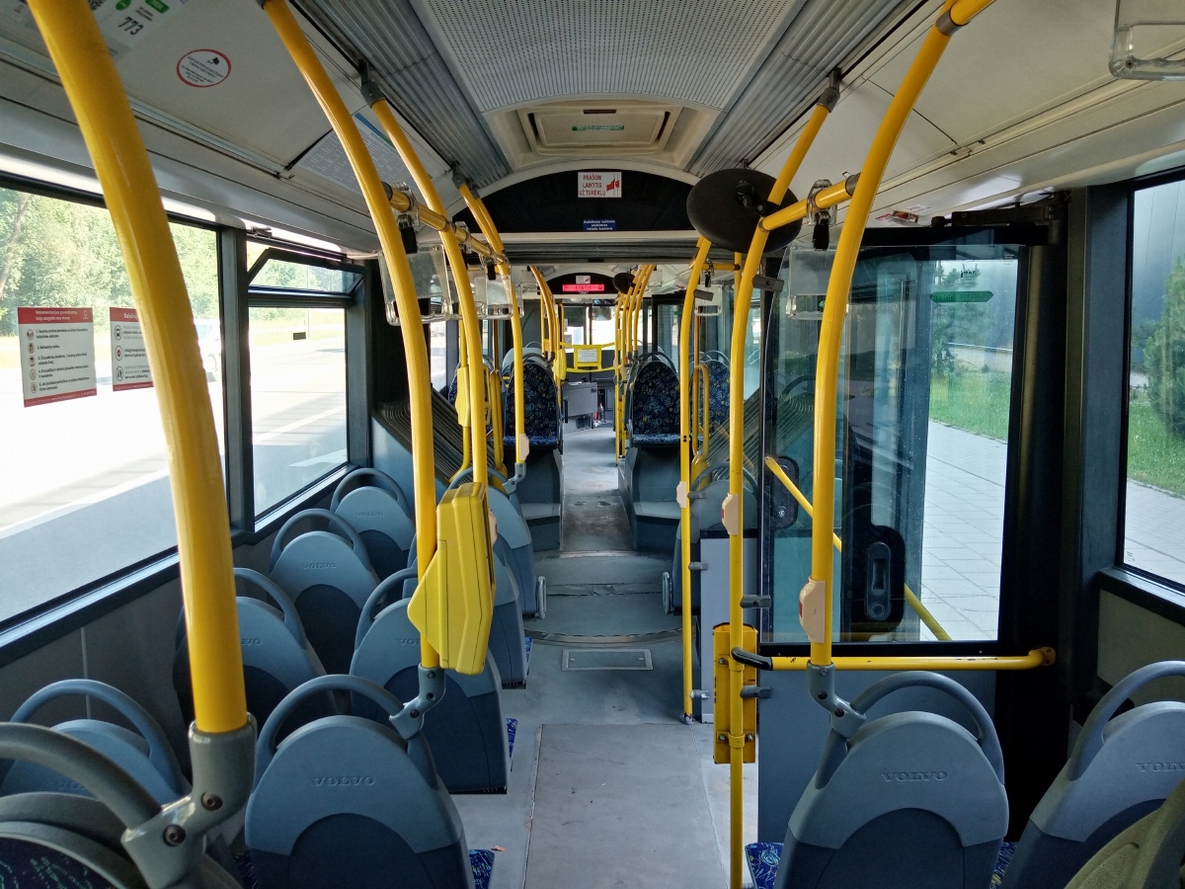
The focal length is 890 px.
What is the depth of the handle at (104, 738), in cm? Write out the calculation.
Edge pixels: (5, 777), (189, 789)
Physical size ≈ 34.7 cm
Apparent size = √((189 - 5)² + (789 - 777)²) = 184 px
Depth = focal length · physical size / apparent size = 890 · 34.7 / 184 = 167.8 cm
